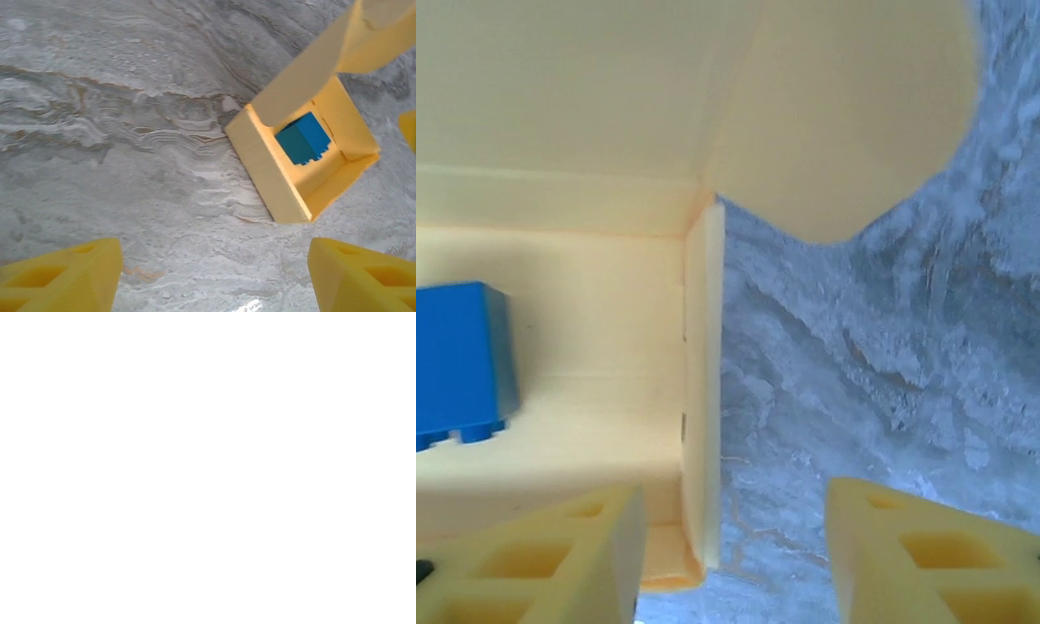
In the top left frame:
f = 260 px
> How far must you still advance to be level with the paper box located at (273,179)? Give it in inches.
4.5
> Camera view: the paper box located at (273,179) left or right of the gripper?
right
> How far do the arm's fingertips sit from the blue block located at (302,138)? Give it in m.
0.183
